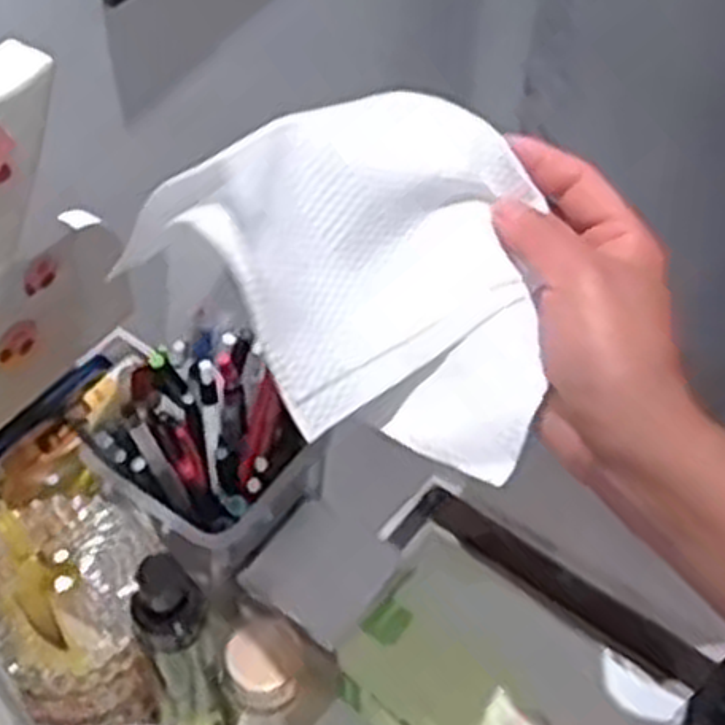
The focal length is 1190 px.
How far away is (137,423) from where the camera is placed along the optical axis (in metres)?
0.642

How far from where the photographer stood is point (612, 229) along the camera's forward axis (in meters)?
0.468

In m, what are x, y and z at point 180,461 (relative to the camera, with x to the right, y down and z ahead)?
(-0.104, 0.056, 0.677)

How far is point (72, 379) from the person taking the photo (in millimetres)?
783

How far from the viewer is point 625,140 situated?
0.932m

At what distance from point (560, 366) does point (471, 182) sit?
0.262 ft

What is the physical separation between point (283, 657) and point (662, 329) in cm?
30.3

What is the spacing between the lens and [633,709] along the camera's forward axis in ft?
2.075

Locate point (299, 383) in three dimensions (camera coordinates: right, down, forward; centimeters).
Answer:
(-2.4, 0.8, 44.6)

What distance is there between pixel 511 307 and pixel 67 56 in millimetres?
314

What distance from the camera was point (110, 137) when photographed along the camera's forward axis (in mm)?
704

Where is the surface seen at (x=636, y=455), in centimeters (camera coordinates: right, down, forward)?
(9.5, 3.2, 43.1)

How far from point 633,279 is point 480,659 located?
270 mm

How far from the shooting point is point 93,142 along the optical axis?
2.249 feet

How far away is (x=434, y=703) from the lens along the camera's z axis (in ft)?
2.074

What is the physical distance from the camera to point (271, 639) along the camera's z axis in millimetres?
649
